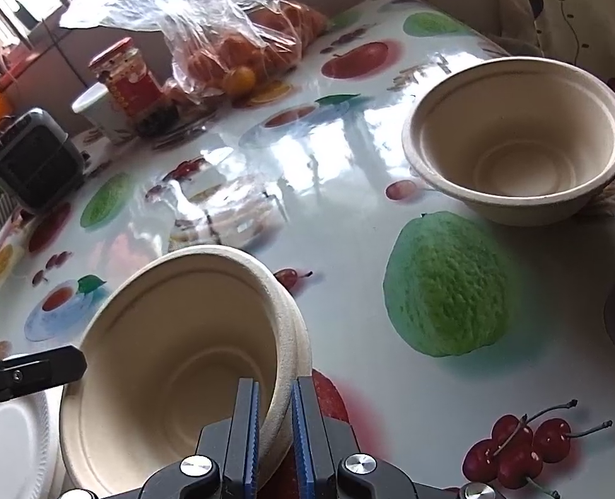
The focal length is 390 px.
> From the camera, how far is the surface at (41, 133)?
~41.8 centimetres
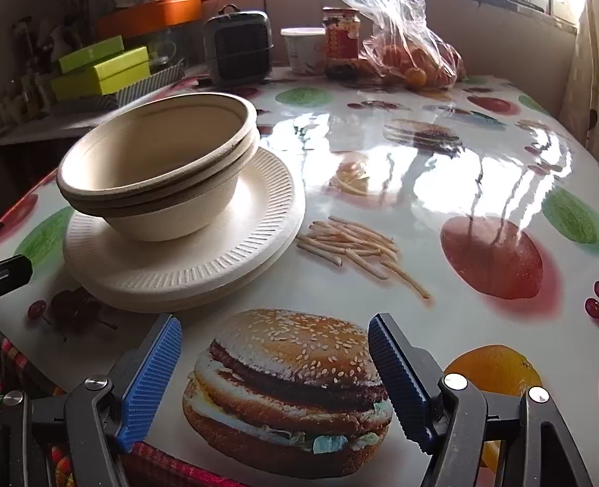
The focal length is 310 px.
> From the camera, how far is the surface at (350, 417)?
~11.8 centimetres
